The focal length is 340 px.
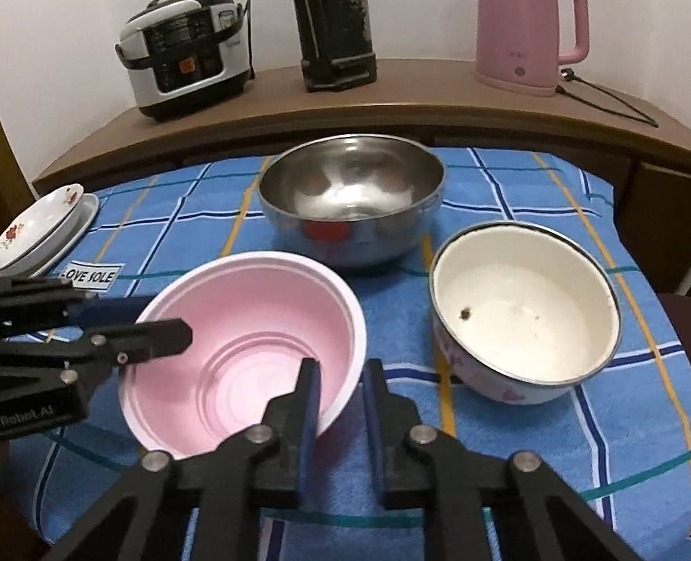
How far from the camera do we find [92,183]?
1.476 ft

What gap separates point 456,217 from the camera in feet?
0.870

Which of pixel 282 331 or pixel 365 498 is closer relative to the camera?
pixel 365 498

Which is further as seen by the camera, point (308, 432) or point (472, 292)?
point (472, 292)

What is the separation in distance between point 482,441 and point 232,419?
0.422ft

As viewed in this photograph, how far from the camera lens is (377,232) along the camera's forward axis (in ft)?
0.608

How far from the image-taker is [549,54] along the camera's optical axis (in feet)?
1.181

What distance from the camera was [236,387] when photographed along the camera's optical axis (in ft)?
0.577

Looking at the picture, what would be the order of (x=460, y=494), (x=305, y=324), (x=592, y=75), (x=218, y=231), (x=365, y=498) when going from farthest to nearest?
(x=592, y=75)
(x=218, y=231)
(x=305, y=324)
(x=365, y=498)
(x=460, y=494)

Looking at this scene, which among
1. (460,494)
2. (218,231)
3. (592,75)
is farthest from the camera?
(592,75)

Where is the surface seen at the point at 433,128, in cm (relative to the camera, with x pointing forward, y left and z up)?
(38.2, -11.0, 18.9)

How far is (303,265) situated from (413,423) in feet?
0.328

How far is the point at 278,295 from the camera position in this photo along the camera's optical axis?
0.594 feet

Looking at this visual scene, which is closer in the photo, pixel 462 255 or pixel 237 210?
pixel 462 255

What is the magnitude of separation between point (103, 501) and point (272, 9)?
2.758 feet

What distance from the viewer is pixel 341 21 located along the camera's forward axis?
0.362 m

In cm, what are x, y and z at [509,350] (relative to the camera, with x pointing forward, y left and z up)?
(17.6, -9.4, -4.0)

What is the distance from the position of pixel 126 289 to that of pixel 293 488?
10.10 inches

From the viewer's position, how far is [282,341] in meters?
0.187

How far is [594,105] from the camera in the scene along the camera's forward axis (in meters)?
0.389

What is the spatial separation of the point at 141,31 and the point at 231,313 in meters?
0.480

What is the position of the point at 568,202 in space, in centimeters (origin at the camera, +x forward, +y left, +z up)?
(27.0, -21.6, 7.6)

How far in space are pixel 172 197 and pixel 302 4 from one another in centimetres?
30.0
